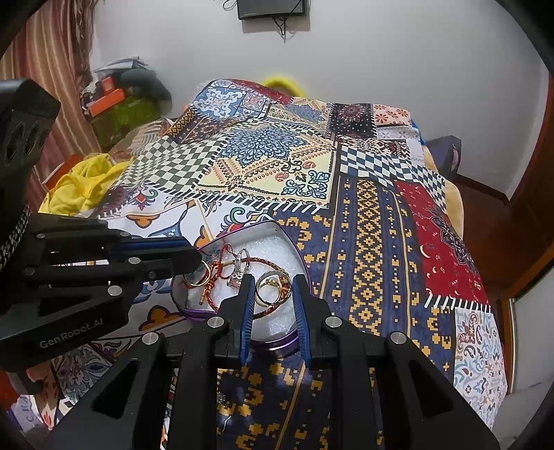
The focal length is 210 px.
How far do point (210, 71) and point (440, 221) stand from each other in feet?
5.170

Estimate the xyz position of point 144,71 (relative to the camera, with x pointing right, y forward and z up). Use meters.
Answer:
(-0.938, 1.063, 1.177)

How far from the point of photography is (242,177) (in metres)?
0.258

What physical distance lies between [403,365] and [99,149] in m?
2.073

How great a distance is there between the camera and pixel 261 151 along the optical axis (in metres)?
0.285

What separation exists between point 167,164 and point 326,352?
33.4cm

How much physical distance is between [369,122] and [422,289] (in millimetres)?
549

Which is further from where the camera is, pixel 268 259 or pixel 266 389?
pixel 268 259

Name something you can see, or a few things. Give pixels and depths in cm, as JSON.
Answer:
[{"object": "tin", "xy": [297, 258], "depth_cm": 14.6}]

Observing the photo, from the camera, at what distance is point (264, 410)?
3.92 inches

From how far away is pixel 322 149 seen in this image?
11.15 inches

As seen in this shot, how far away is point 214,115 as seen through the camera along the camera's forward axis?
1.668 ft

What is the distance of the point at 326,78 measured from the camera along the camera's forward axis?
3.382ft

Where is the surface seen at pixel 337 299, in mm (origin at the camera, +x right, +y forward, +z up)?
(50, 150, -53)

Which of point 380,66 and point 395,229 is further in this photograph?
point 380,66

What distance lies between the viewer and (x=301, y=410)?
0.096 meters

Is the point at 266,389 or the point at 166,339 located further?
the point at 266,389

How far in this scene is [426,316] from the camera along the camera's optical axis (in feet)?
0.409
